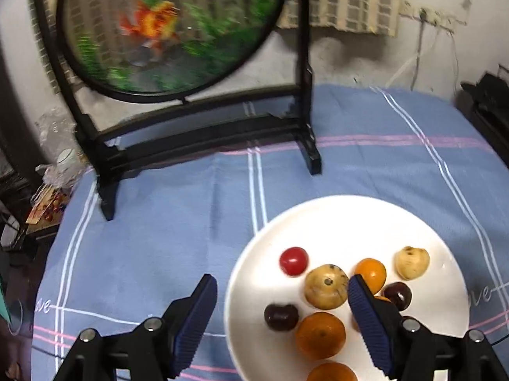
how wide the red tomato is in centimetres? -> 3.0
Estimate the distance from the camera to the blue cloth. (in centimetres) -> 28.2
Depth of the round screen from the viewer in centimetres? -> 19.5
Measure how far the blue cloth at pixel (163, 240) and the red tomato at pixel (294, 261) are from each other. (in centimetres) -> 17.2
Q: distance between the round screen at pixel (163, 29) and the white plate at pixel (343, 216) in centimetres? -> 31.7
